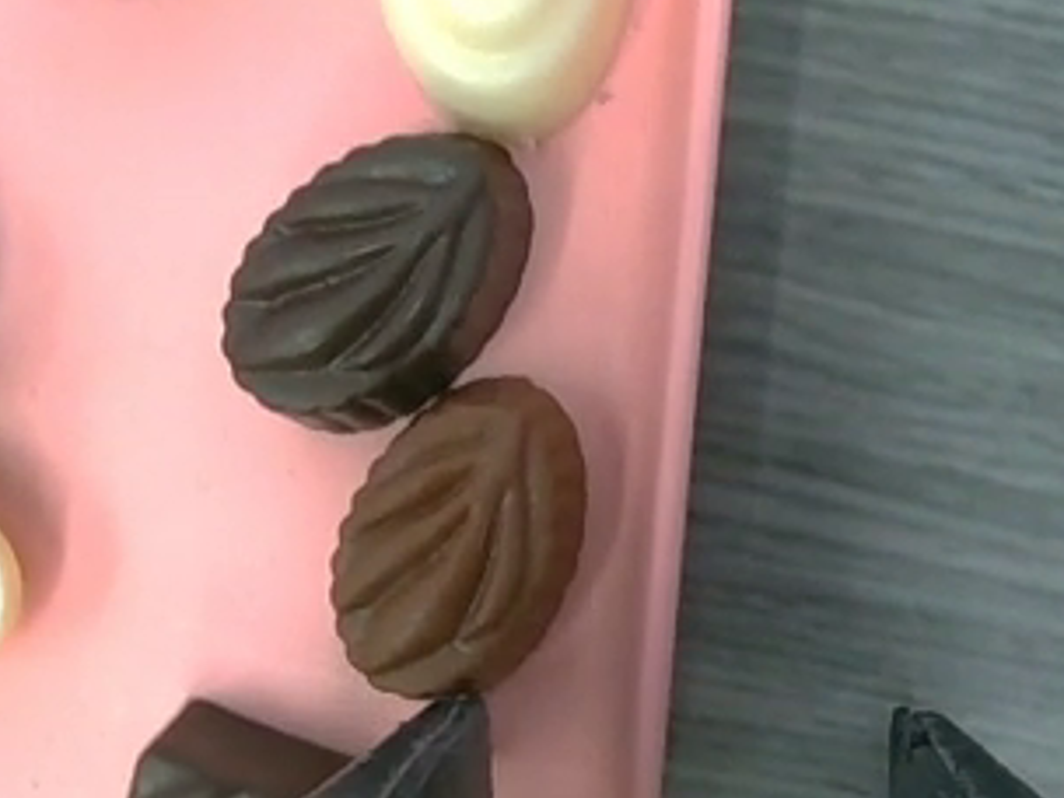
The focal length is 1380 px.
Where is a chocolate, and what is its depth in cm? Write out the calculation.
Pixel: (372, 285)
Edges: (280, 411), (484, 140)
Size in the image = √((484 − 280)² + (411 − 140)²) = 339 px
Actual size ≈ 3.4 cm
Depth = focal length × actual size ÷ size in the image = 1380 × 3.4 ÷ 339 = 13.8 cm
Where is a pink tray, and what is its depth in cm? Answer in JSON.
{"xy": [85, 141], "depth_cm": 15.0}
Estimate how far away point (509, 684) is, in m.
0.152
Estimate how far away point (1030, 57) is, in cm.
14.3
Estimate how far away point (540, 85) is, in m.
0.141
